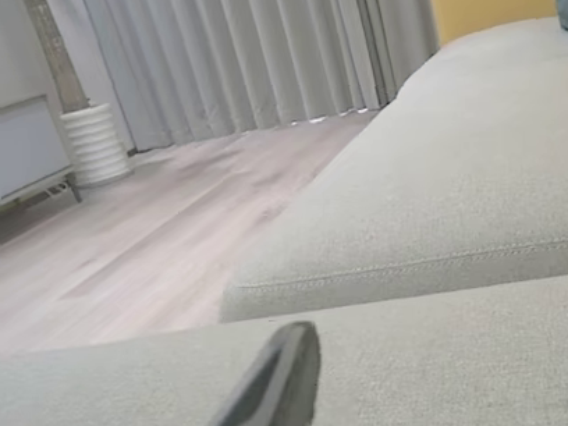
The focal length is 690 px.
(1) From this vantage point, how far off is the point at (216, 18)?
Solution: Approximately 416.1 cm.
(2) Work out which of the point at (437, 145) and the point at (238, 155) is closer to the camera.
Solution: The point at (437, 145).
(3) Estimate, in the real 3D scene, the distance from the point at (437, 145) to the point at (238, 155).
Solution: Approximately 268.4 cm.
(4) What is the true 3D distance from the point at (561, 196) to the point at (89, 74)?
Solution: Approximately 395.4 cm.
(5) Order the point at (89, 74) and the point at (400, 330) by distance to the camera: which is closest?
Solution: The point at (400, 330).
(6) The point at (383, 234) is how far from the point at (216, 18)?
Solution: Approximately 364.2 cm.
(7) Distance of the point at (561, 196) from the lens?
Solution: Approximately 65.7 cm.
